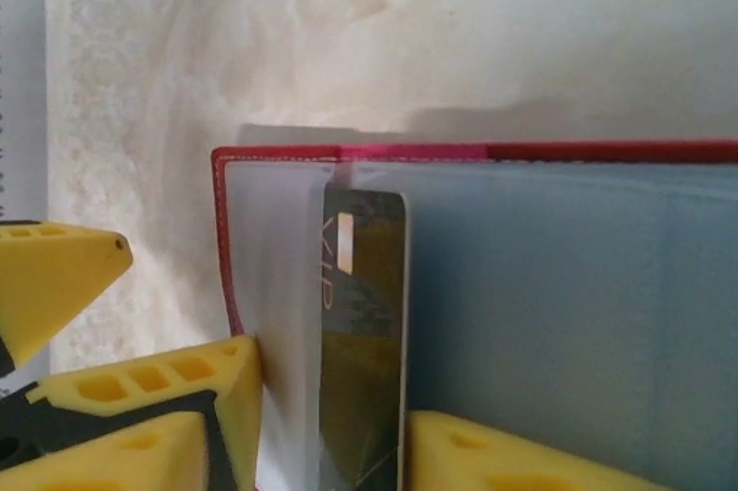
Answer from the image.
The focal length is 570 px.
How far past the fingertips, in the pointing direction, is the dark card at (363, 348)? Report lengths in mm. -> About 18 mm
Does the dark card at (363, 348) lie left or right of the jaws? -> Right
